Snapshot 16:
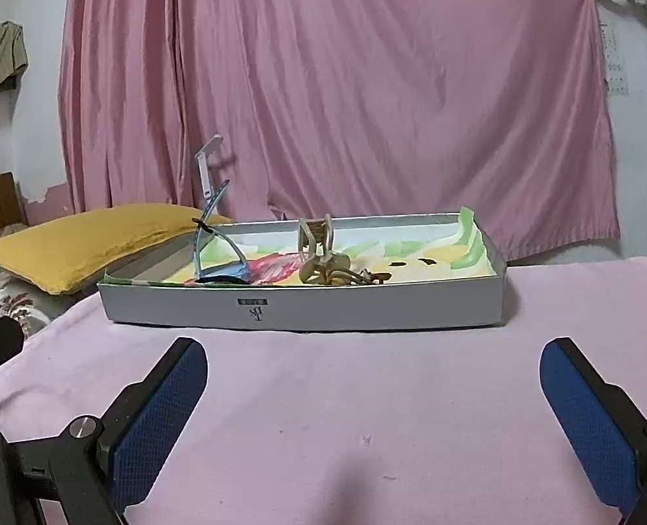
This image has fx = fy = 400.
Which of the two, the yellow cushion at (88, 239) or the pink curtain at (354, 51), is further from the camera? My answer is the pink curtain.
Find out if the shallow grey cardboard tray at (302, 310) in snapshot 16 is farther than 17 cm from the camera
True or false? true
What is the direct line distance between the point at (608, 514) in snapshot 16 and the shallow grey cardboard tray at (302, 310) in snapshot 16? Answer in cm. roughly 22.6 cm
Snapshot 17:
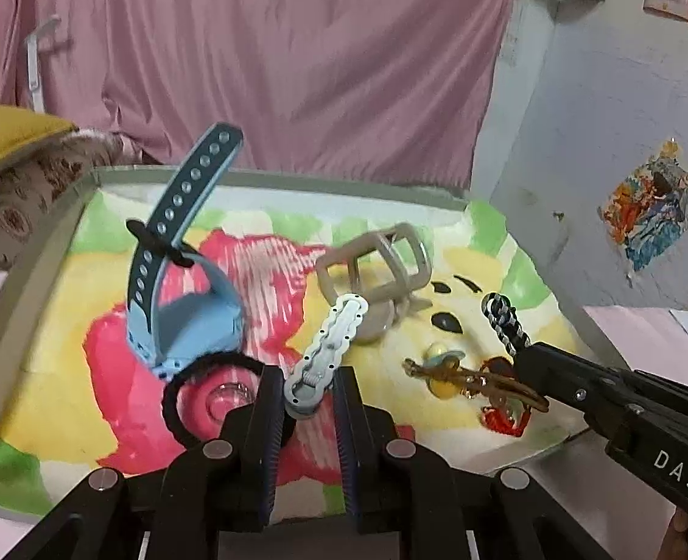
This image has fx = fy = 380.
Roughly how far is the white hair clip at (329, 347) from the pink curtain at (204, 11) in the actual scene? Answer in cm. 114.9 cm or so.
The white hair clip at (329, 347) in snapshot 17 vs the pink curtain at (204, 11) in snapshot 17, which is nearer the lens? The white hair clip is nearer the lens.
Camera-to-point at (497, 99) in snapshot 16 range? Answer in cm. It's roughly 115.2 cm from the lens.
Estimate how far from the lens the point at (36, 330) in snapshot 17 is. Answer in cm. Looks like 14.1 cm.
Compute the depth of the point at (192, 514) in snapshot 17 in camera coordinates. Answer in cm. Estimated at 5.4 cm.
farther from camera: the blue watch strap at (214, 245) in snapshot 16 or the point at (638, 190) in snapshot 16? The point at (638, 190) in snapshot 16 is further away.
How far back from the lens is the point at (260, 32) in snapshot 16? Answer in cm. The point at (260, 32) in snapshot 16 sits about 132.5 cm away.
